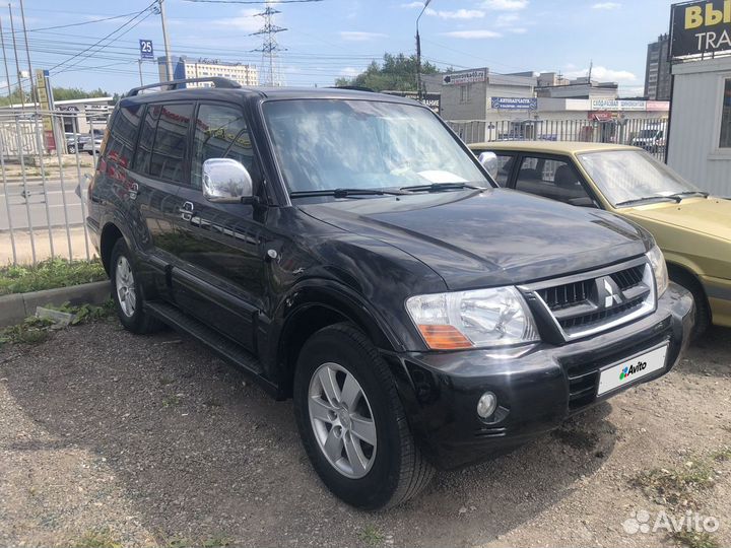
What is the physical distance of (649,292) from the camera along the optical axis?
10.3 ft

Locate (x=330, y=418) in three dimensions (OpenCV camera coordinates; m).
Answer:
(-0.17, 0.69, 2.96)

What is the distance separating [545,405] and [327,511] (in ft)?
3.82

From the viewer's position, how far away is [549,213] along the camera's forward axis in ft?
11.2

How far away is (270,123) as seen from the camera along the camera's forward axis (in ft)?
11.7

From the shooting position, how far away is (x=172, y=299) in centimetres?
443

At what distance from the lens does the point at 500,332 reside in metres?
2.54

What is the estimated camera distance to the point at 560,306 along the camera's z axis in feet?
8.89

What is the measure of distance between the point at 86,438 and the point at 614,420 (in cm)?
313

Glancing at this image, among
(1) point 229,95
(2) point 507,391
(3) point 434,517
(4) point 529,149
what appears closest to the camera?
(2) point 507,391

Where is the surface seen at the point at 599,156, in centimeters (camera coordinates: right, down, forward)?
(215, -108, 576)

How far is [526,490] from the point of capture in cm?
308

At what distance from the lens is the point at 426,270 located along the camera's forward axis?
257 cm

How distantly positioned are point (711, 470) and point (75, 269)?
6.06 metres

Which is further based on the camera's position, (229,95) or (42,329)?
(42,329)

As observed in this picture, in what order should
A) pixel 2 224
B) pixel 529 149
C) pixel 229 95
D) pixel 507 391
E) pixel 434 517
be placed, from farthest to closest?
pixel 2 224
pixel 529 149
pixel 229 95
pixel 434 517
pixel 507 391

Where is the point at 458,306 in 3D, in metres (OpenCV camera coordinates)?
(0.37, 0.13, 2.52)

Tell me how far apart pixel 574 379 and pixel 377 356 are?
0.82 metres

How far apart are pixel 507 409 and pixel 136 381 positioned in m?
3.01

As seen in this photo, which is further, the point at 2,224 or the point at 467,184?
the point at 2,224

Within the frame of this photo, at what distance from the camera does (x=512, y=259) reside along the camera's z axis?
8.84 feet

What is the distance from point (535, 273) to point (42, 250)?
807 cm

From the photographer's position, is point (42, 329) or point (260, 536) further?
point (42, 329)
